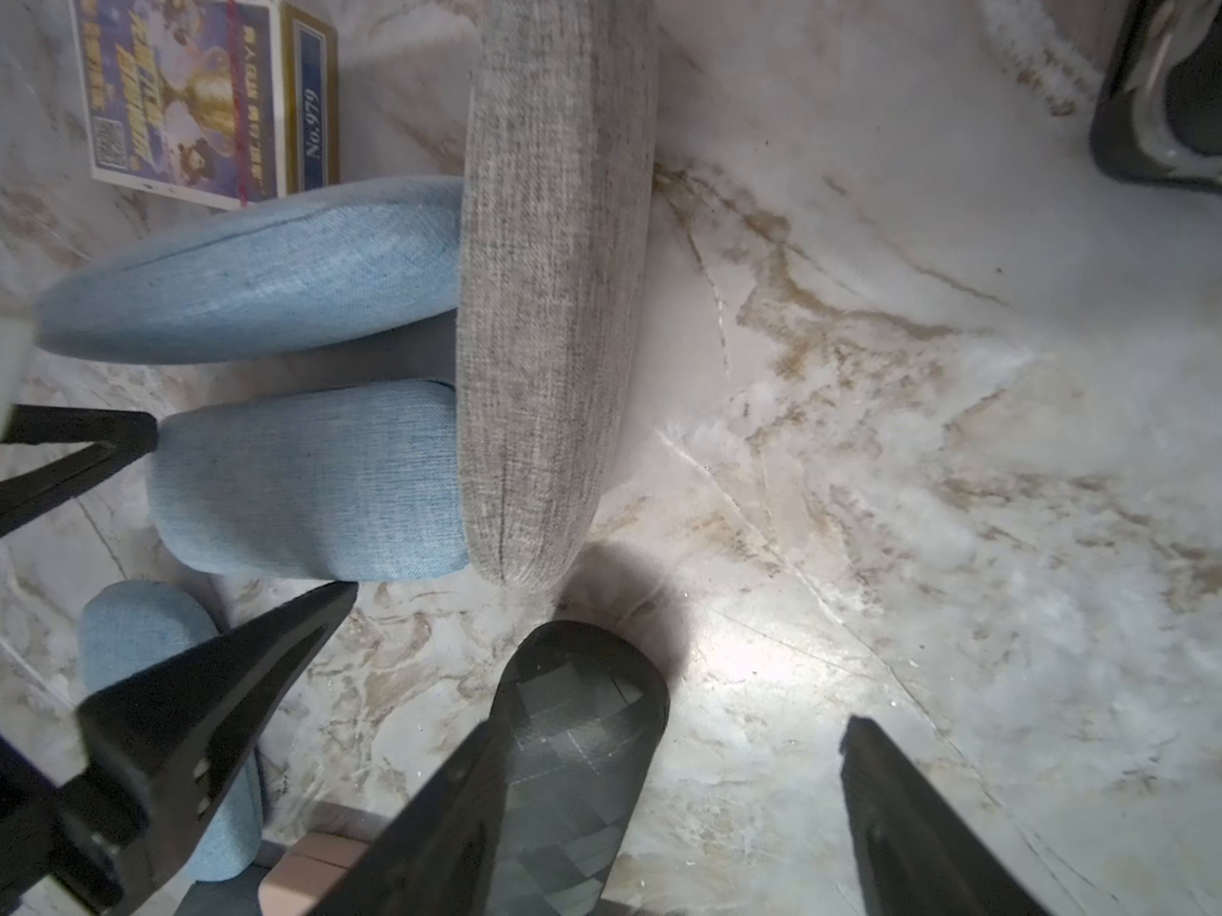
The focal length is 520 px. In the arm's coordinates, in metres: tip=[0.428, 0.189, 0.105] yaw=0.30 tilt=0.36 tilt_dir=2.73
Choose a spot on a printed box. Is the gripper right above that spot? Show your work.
Printed box: pixel (206, 77)
Where the gripper would land: (751, 554)
Gap right in the image ≈ -0.177 m
Gap up in the image ≈ 0.143 m
Image right, in the arm's axes = (cos(yaw), sin(yaw)) = (cos(0.30), sin(0.30)) = (0.955, 0.296)
Image up, in the arm's axes = (-sin(yaw), cos(yaw)) = (-0.296, 0.955)
Move = gap right × image right + gap up × image up = -0.177 × (0.955, 0.296) + 0.143 × (-0.296, 0.955) = (-0.211, 0.084) m
Target = tip + move = (0.428, 0.189) + (-0.211, 0.084) = (0.217, 0.273) m
Length of the move = √((-0.211)² + 0.084²) = 0.227 m
Lined up (within 0.02 m)? 0.227 ≥ 0.02, so no
